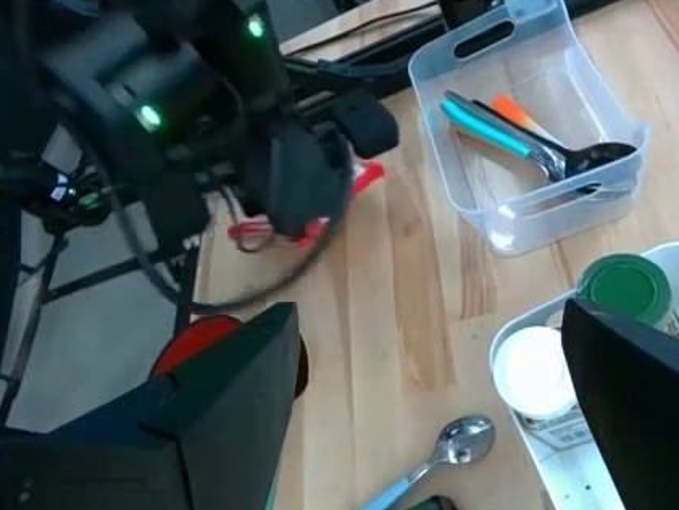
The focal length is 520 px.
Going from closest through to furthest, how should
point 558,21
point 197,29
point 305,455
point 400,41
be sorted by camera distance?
1. point 197,29
2. point 305,455
3. point 558,21
4. point 400,41

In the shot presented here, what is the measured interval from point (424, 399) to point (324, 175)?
18.8 centimetres

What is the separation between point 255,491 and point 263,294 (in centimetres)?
44.7

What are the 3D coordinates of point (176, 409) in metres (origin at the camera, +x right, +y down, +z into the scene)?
(-0.020, 0.019, 0.066)

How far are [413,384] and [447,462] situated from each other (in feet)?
0.207

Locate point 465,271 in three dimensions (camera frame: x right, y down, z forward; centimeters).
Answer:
(10.4, 1.4, 42.5)

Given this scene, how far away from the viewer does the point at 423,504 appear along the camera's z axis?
1.087 feet

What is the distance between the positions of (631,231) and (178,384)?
382 mm

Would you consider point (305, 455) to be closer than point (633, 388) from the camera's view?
No

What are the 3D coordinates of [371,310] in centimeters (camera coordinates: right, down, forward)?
(2.9, 4.8, 45.5)

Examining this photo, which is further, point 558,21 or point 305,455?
point 558,21

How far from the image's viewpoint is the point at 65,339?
7.029 ft

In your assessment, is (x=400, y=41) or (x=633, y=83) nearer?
(x=633, y=83)

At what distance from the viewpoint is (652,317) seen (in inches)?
9.23

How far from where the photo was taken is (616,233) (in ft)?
1.227

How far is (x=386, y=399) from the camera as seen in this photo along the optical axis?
16.14 inches

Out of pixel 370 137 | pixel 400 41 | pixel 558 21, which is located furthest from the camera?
pixel 400 41

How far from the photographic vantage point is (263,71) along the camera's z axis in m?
0.302

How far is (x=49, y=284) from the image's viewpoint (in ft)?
7.881

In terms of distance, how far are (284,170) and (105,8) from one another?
0.400 ft

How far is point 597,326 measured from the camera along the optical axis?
9.4 centimetres

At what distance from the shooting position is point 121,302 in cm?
206.9

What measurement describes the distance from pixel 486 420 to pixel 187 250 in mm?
396
